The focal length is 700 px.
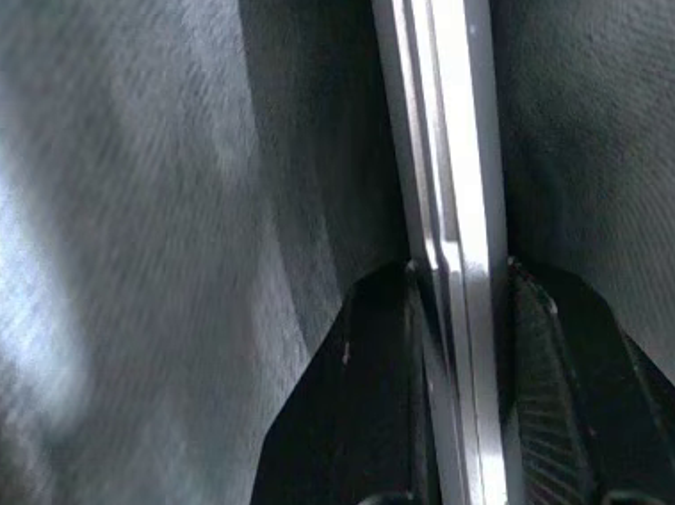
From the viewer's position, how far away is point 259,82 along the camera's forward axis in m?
0.088

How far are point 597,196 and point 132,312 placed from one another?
0.057 m

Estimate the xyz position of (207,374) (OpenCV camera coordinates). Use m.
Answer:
(-0.016, 0.015, 0.090)

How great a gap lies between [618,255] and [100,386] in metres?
0.065

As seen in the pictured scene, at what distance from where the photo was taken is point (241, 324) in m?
0.097

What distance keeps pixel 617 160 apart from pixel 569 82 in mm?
13

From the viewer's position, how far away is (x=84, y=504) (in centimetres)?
7.4

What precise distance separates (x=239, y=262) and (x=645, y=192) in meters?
0.053

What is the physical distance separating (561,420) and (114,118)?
0.052 m

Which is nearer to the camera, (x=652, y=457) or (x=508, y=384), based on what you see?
(x=652, y=457)

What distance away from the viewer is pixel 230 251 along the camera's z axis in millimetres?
92

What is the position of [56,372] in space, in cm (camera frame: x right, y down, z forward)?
(-2.6, 1.1, 6.8)

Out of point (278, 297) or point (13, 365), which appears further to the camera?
point (278, 297)

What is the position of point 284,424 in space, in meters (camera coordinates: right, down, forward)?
(-0.005, 0.016, 0.069)

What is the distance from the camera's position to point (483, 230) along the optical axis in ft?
0.267

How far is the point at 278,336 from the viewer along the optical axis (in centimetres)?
10.9

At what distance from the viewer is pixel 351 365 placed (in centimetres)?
7.2

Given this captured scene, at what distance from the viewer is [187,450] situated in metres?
0.088

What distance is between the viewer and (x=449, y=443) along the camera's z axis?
96 mm

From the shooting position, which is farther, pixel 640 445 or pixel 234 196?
pixel 234 196
